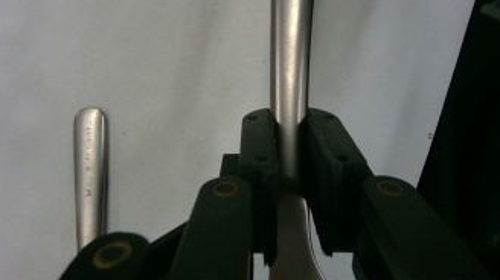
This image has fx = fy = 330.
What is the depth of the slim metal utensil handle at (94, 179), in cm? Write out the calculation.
Actual size: about 1.3 cm
Edge pixels: (75, 179), (105, 179)
Apparent size = 105 - 75 = 30 px
Distance = focal length * actual size / apparent size = 330 * 1.3 / 30 = 14.3 cm
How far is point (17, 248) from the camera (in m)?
0.140
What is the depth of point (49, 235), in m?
0.142
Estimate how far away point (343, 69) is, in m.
0.165
